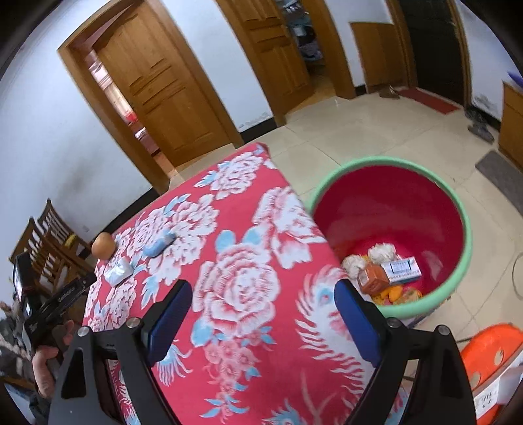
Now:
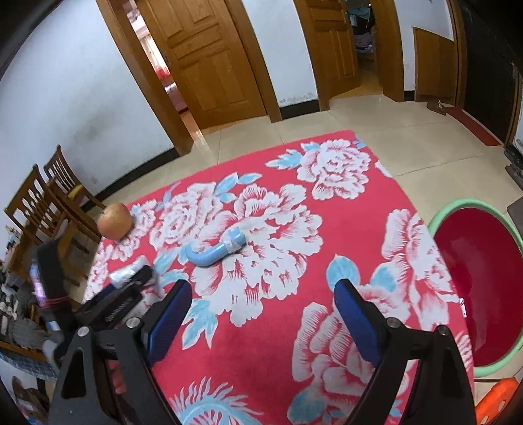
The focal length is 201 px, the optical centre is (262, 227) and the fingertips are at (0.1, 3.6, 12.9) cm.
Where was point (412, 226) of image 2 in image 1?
[280, 197]
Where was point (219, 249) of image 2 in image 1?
[160, 244]
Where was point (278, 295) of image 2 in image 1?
[189, 262]
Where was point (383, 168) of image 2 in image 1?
[270, 163]
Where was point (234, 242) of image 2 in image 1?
[167, 237]
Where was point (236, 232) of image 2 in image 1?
[168, 231]
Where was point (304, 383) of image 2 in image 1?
[199, 314]
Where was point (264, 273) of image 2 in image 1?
[183, 251]
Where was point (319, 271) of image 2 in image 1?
[212, 242]
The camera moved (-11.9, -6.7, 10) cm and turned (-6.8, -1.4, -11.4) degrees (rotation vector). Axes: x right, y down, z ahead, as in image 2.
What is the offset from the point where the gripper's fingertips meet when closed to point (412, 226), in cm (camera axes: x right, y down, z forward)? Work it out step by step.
Same point in image 1: (280, 197)
Lens distortion: too large to triangulate
Estimated depth ≈ 17.3 cm
Right of the camera ≈ 16.3 cm
Down from the camera ≈ -0.1 cm
From the fingertips = (right, down, depth) - fingertips = (16.3, -0.1, 17.3) - (0.1, 3.6, 12.9) = (16.2, -3.7, 4.4) cm
Is that point where the fingertips would close? no
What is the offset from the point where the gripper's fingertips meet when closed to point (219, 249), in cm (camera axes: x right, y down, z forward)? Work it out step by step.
Same point in image 1: (160, 244)
Lens distortion: too large to triangulate
Estimated depth ≈ 21.0 cm
Right of the camera = (x - centre x) × depth / focal length = (219 - 262) × 21.0 / 201 = -4.5 cm
Down from the camera = (y - centre y) × depth / focal length = (249 - 227) × 21.0 / 201 = 2.3 cm
From the fingertips = (right, down, depth) - fingertips = (-4.5, 2.3, 21.0) - (0.1, 3.6, 12.9) = (-4.6, -1.3, 8.1) cm
Is that point where the fingertips would close? no
